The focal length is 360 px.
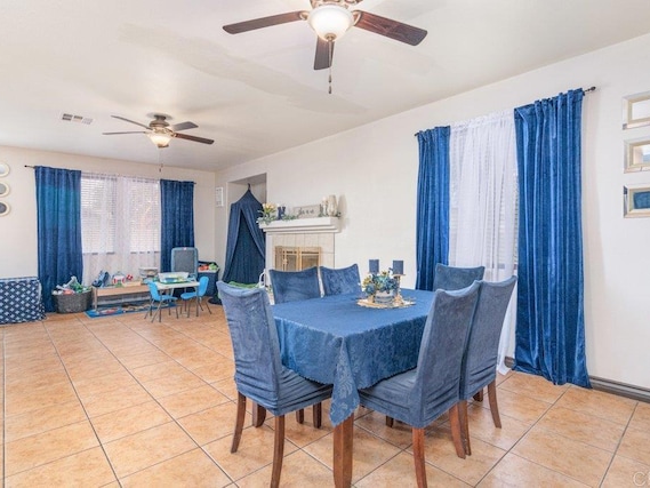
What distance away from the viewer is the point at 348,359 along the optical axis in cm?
173

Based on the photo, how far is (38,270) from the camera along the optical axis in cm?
609

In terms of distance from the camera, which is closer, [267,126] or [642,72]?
[642,72]

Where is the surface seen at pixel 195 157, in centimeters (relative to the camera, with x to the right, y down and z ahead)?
(-232, -157, 656)

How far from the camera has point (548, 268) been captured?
9.79 ft

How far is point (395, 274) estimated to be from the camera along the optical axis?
103 inches

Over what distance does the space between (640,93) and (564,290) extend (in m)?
1.60

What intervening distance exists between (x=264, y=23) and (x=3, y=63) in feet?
8.68

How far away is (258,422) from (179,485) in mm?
633

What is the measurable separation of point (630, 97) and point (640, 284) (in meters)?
1.43

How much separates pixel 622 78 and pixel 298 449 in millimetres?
3577

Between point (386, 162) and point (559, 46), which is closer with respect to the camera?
point (559, 46)

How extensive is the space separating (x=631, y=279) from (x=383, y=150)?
2810mm

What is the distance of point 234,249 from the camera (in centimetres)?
681

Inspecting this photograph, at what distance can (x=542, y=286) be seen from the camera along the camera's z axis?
3.03 meters

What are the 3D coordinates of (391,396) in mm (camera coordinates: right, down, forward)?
(336, 768, 1803)

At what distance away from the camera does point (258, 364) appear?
1.85 meters

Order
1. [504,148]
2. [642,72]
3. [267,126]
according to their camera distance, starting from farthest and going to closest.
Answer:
[267,126]
[504,148]
[642,72]

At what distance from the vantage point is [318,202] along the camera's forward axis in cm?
539

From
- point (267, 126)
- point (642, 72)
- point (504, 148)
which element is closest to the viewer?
point (642, 72)

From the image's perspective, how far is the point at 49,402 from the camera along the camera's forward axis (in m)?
2.84

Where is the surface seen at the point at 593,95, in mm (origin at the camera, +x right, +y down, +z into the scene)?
(2188, -1210, 2849)
